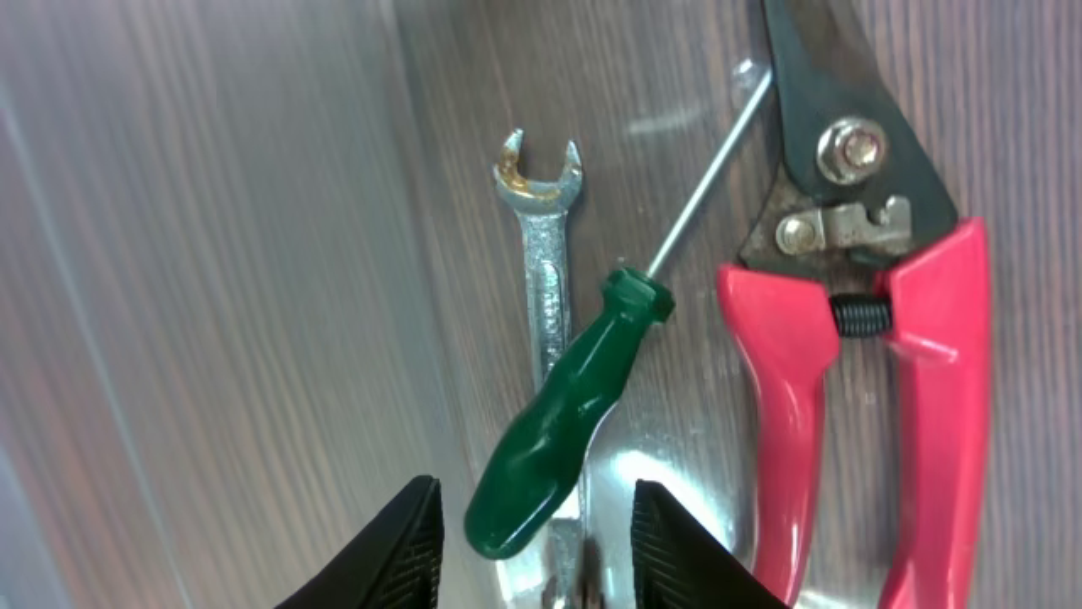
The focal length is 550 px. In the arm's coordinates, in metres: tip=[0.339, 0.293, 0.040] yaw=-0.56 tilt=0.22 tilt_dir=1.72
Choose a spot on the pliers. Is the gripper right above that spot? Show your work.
Pliers: at (857, 225)
Spot straight below the gripper: (550, 442)
Gap right in the image ≈ 0.059 m
Gap up in the image ≈ 0.045 m
Image right, in the arm's axes = (cos(yaw), sin(yaw)) = (cos(-0.56), sin(-0.56)) = (0.847, -0.531)
Image up, in the arm's axes = (-sin(yaw), cos(yaw)) = (0.531, 0.847)
Move = gap right × image right + gap up × image up = 0.059 × (0.847, -0.531) + 0.045 × (0.531, 0.847) = (0.074, 0.007) m
Target = tip + move = (0.339, 0.293) + (0.074, 0.007) = (0.413, 0.300) m
Distance to move = √(0.074² + 0.007²) = 0.074 m
Lined up (within 0.02 m)? 0.074 ≥ 0.02, so no
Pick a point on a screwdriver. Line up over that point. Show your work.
Screwdriver: at (538, 455)
Spot straight below the gripper: (550, 442)
Gap right in the image ≈ -0.003 m
Gap up in the image ≈ -0.003 m
Image right, in the arm's axes = (cos(yaw), sin(yaw)) = (cos(-0.56), sin(-0.56)) = (0.847, -0.531)
Image up, in the arm's axes = (-sin(yaw), cos(yaw)) = (0.531, 0.847)
Move = gap right × image right + gap up × image up = -0.003 × (0.847, -0.531) + (-0.003) × (0.531, 0.847) = (-0.004, -0.001) m
Target = tip + move = (0.339, 0.293) + (-0.004, -0.001) = (0.335, 0.292) m
Distance to move = √((-0.004)² + (-0.001)²) = 0.004 m
Lined up before the move (within 0.02 m)? 0.004 < 0.02, so yes
